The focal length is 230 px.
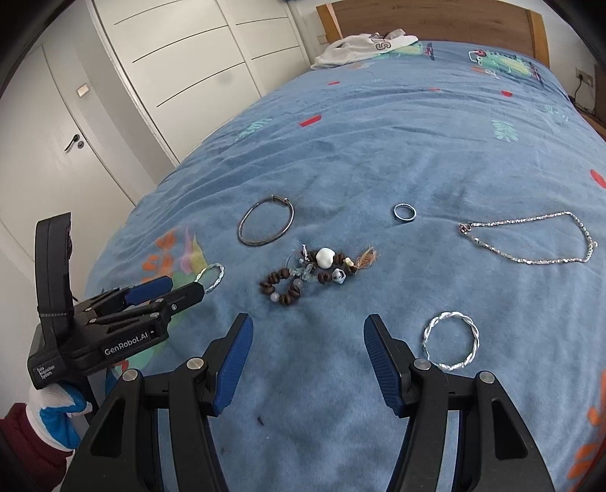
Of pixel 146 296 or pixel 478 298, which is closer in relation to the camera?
pixel 478 298

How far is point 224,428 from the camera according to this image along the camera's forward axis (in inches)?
5.38

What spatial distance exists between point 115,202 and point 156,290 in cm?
152.4

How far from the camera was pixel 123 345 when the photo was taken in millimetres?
104

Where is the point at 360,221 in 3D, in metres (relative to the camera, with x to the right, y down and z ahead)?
(0.046, -0.032, 0.204)

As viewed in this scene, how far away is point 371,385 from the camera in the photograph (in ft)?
0.415

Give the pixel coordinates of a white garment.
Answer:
[363,47]

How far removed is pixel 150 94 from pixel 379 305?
4.013 ft

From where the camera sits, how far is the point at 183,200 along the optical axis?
0.367 meters

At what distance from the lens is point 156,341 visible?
0.124 meters

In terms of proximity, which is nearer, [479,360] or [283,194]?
[479,360]

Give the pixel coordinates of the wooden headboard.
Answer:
(427, 19)

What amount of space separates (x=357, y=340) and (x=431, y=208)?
0.430 ft

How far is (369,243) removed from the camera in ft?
0.618

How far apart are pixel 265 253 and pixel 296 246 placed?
1.31 inches

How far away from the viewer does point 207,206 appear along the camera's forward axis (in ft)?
1.033

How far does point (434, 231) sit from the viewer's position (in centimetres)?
17.1

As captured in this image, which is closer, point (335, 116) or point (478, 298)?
point (478, 298)

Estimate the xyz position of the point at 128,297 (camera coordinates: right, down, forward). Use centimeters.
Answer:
(-18.1, 4.0, 18.1)
